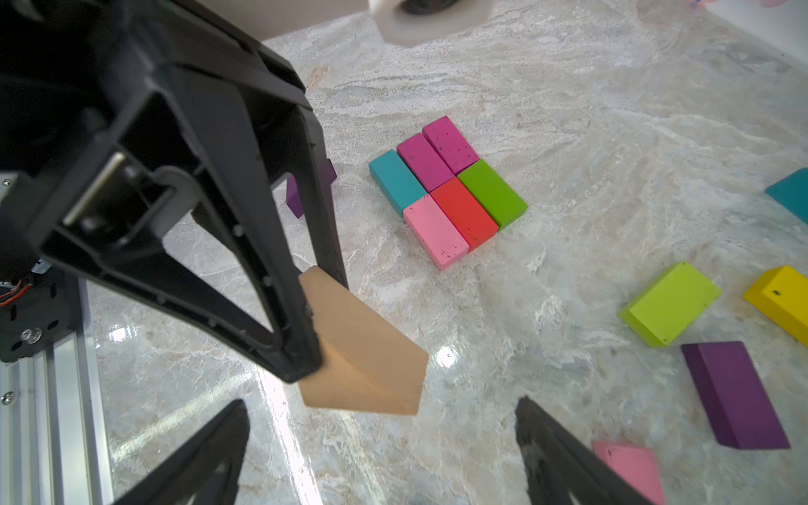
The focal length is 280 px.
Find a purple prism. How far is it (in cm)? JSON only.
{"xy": [722, 402], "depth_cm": 18.2}
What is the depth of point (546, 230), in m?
0.250
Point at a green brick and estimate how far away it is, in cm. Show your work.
Location: (492, 192)
Edges: (471, 165), (515, 219)
Size in the image = sqrt((515 - 471)^2 + (219 - 165)^2) = 70 px
True size: about 6.2 cm
Depth = focal length * true size / size in the image = 280 * 6.2 / 70 = 24.8 cm
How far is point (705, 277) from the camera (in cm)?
20.8
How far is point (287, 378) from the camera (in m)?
0.090
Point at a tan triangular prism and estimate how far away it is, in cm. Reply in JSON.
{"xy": [371, 374], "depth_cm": 8.8}
